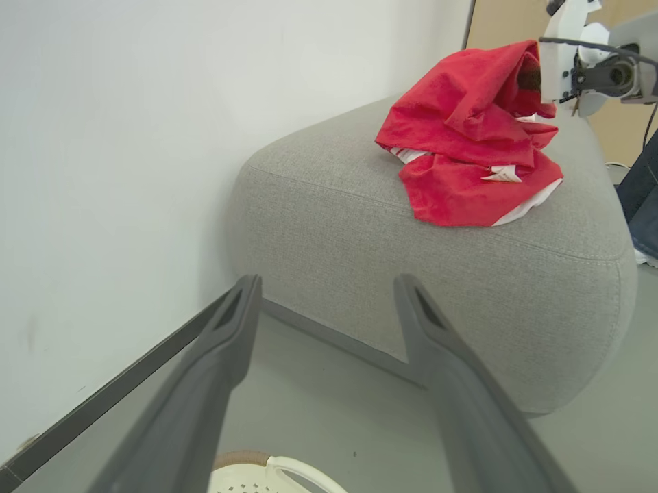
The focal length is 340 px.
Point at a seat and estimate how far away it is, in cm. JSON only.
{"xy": [340, 206], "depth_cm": 42.0}
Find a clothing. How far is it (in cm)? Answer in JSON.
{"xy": [465, 150], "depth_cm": 35.3}
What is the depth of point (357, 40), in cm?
76.6
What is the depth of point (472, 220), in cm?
34.9
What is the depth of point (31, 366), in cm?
38.2
